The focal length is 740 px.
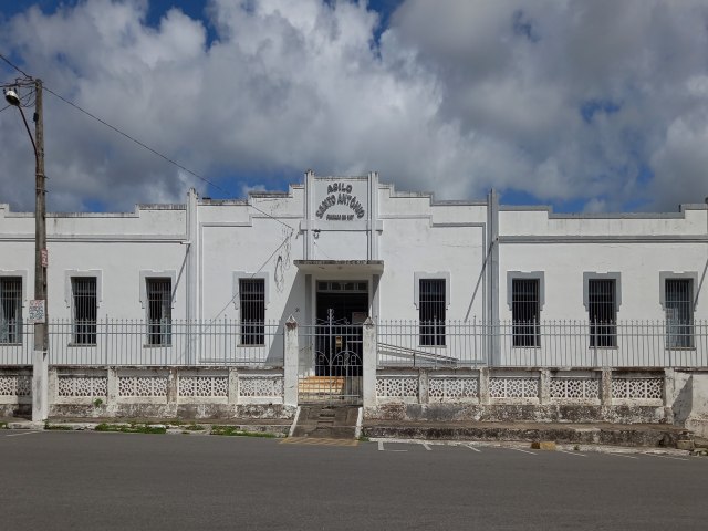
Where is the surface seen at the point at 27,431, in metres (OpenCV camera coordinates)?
(-6.79, 3.46, 15.35)

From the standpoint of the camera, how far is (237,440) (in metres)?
14.2

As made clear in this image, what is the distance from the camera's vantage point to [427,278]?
20.8 meters

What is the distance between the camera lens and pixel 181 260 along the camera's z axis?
21.1 m

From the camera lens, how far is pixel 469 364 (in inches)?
797

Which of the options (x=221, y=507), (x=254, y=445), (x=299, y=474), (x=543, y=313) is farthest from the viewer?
(x=543, y=313)

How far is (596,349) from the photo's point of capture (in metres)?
19.7

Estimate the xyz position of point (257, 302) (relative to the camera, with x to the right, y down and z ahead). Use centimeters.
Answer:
(-277, 106, 2111)

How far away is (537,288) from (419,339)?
11.8ft

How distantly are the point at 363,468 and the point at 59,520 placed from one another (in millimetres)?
4790

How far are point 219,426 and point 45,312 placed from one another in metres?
4.64

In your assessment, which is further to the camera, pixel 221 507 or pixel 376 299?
pixel 376 299

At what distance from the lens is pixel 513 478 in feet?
33.9

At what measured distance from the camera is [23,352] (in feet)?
68.7

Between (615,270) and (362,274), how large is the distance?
7065mm

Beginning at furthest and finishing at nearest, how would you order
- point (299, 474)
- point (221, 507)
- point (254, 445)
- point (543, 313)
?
point (543, 313) → point (254, 445) → point (299, 474) → point (221, 507)

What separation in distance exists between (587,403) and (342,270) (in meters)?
7.50

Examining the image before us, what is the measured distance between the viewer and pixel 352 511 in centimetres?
789

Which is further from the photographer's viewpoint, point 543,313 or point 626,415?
point 543,313

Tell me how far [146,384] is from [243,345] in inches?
168

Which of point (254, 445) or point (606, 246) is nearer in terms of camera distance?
point (254, 445)

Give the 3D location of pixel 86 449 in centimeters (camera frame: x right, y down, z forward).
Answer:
(-447, 308, 1237)

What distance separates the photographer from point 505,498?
8.77m
